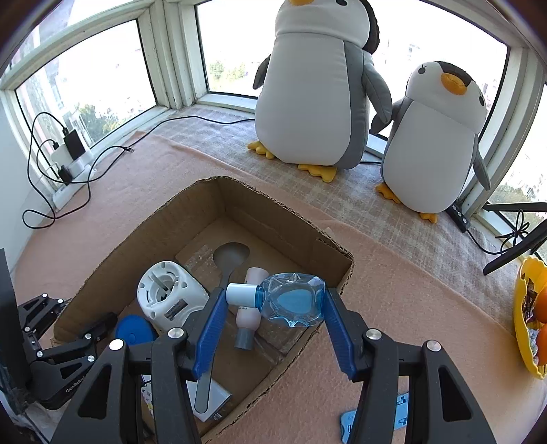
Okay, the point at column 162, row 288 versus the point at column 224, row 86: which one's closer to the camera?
The point at column 162, row 288

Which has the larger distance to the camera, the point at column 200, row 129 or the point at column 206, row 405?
The point at column 200, row 129

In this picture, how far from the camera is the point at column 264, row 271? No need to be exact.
Approx. 183 millimeters

